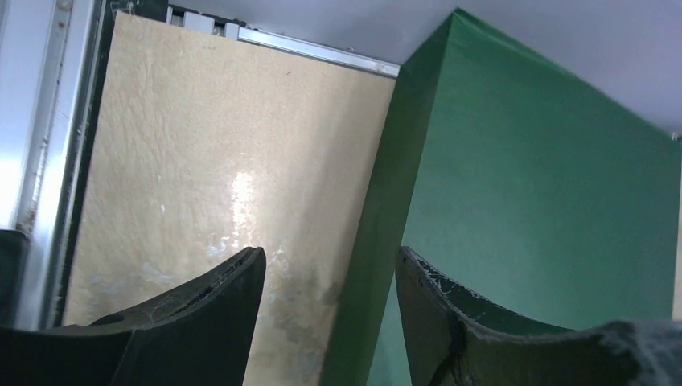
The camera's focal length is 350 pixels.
1. in the picture how much farther away pixel (605, 59) is than pixel (577, 326)
A: 5.2 cm
B: 2.5 cm
C: 10.9 cm
D: 22.7 cm
C: 10.9 cm
2. Figure out the depth difference between pixel (317, 259) and the closer pixel (480, 238)
A: 5.0 cm
B: 10.3 cm
C: 21.2 cm
D: 43.4 cm
A: 5.0 cm
3. From the camera, how far is pixel (458, 111)?
A: 4.7 cm
B: 10.1 cm
C: 2.2 cm
D: 21.6 cm
D: 21.6 cm
4. What's the distance to pixel (533, 266) from the camera position?
A: 14.9 cm
B: 21.5 cm
C: 10.4 cm
B: 21.5 cm
5. How far is pixel (458, 325) from where the picture was taken?
A: 11.9 cm
B: 20.1 cm
C: 4.1 cm
D: 7.0 cm
D: 7.0 cm
